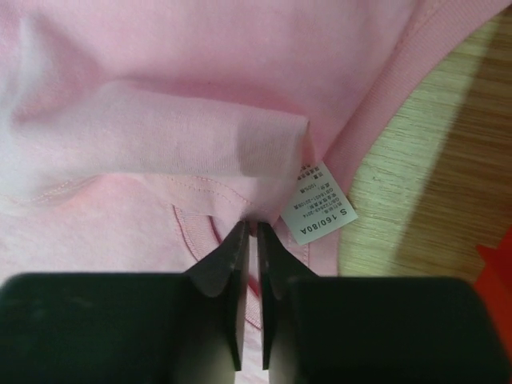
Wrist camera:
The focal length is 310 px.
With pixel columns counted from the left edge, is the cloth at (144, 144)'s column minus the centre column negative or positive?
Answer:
Negative
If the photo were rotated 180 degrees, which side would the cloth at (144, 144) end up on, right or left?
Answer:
Right
